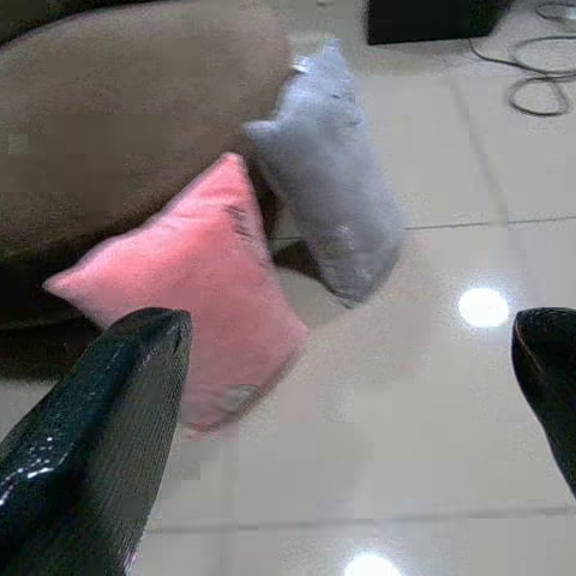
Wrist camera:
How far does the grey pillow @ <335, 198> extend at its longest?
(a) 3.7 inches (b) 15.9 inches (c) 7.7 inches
(b)
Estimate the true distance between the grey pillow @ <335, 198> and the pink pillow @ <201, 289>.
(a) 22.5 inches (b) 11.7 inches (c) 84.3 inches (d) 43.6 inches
(b)
